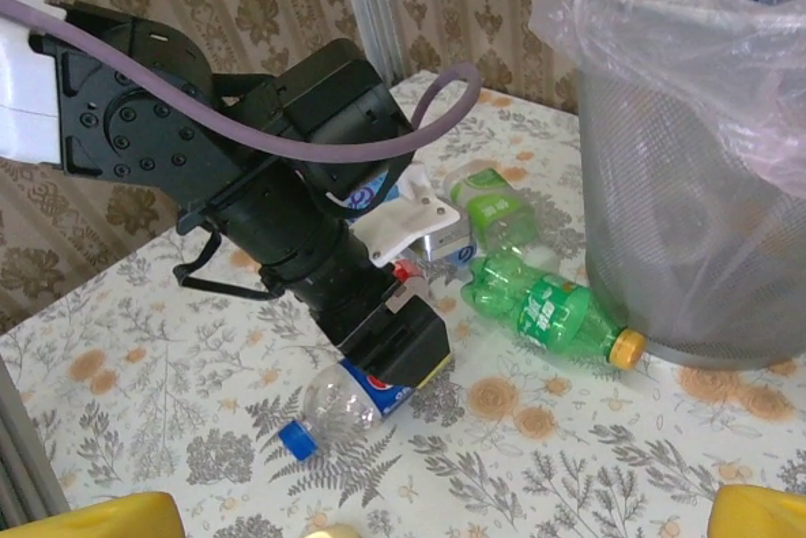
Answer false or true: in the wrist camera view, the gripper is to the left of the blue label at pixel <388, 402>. false
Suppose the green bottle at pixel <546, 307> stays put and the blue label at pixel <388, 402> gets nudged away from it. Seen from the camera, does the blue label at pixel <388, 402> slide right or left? left
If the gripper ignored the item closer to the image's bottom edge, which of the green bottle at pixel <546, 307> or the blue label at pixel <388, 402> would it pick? the green bottle
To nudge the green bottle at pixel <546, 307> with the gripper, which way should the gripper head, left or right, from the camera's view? right
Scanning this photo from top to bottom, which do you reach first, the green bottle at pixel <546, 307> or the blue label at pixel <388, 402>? the green bottle
